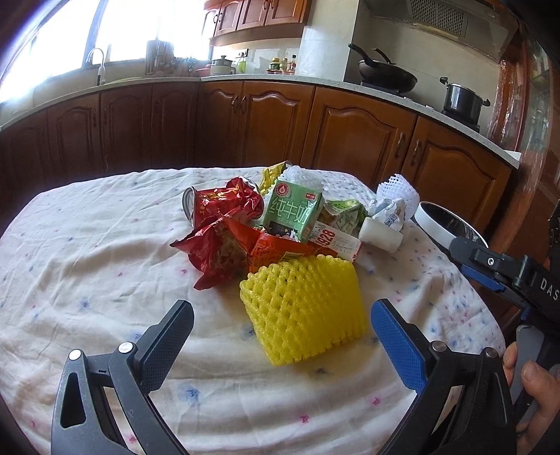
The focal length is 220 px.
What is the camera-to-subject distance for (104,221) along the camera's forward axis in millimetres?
264

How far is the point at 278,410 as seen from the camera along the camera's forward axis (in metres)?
0.130

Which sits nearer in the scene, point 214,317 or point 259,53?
point 214,317

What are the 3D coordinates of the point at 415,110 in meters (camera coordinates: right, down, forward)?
(0.532, -0.505, 0.668)

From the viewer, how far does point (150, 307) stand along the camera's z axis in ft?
0.603

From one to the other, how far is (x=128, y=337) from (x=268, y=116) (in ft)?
3.635

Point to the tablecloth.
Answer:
[87, 280]

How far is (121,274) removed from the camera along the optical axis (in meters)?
0.204

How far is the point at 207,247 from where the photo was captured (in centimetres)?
20.7

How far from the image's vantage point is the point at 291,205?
0.760 feet

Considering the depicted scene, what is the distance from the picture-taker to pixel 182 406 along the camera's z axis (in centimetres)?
11.6

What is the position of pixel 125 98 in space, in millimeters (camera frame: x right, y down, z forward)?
(-817, -721, 767)

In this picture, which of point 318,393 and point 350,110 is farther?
point 350,110

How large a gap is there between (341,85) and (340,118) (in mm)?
158

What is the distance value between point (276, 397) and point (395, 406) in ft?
0.341

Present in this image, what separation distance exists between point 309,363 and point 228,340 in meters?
0.073

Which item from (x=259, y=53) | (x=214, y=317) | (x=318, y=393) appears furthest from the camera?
(x=259, y=53)

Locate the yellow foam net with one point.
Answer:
(304, 307)

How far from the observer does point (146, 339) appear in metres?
0.070
